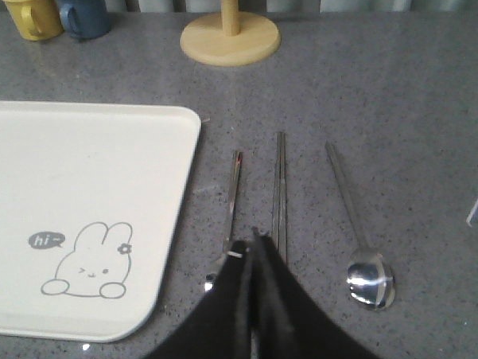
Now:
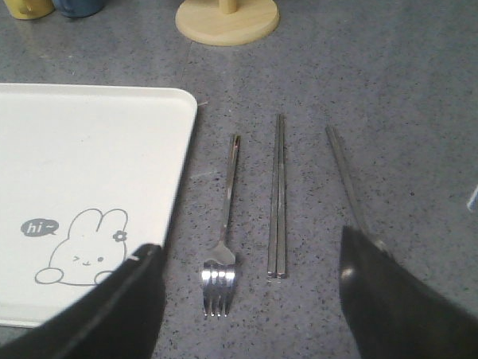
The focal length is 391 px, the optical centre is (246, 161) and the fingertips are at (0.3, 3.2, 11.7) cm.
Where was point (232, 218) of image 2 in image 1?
[234, 232]
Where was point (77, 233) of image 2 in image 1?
[83, 246]
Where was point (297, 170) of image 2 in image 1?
[298, 185]
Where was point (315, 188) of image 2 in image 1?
[315, 202]
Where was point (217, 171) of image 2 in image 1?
[220, 186]
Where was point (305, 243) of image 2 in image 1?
[306, 256]
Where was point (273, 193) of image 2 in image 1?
[274, 207]
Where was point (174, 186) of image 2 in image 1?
[178, 201]
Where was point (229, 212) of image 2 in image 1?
[231, 225]
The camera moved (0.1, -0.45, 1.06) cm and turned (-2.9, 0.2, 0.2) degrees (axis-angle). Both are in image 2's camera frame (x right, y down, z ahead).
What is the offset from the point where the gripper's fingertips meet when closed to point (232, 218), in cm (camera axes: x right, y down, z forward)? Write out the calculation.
Same point in image 1: (234, 232)
Lens distortion: small
With the camera's turn undone = (234, 232) rotated by (2.9, -0.2, -0.2) degrees = (233, 212)
Parallax in y = 212 - 218 = -6 px, too small to triangulate
Depth ~ 33.8 cm
Right of the camera = (x - centre x) * depth / focal length = (232 - 246) * 33.8 / 391 = -1.2 cm
Down from the camera = (y - centre y) * depth / focal length = (218 - 161) * 33.8 / 391 = 4.9 cm
From the fingertips = (right, down, depth) - fingertips = (-1.2, 4.9, 33.8) - (0.3, 3.2, 11.7) = (-1.5, 1.7, 22.1) cm
Between the fingers? no
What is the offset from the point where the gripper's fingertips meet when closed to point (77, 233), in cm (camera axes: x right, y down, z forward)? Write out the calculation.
Same point in image 1: (83, 246)
Lens distortion: small
With the camera's turn undone = (83, 246) rotated by (2.9, -0.2, -0.2) degrees = (83, 226)
Parallax in y = 226 - 233 = -7 px, too small to triangulate
Depth ~ 32.9 cm
Right of the camera = (x - centre x) * depth / focal length = (77 - 246) * 32.9 / 391 = -14.2 cm
Down from the camera = (y - centre y) * depth / focal length = (233 - 161) * 32.9 / 391 = 6.1 cm
From the fingertips = (right, down, depth) - fingertips = (-14.2, 6.1, 32.9) - (0.3, 3.2, 11.7) = (-14.5, 2.9, 21.2) cm
Between the fingers? no
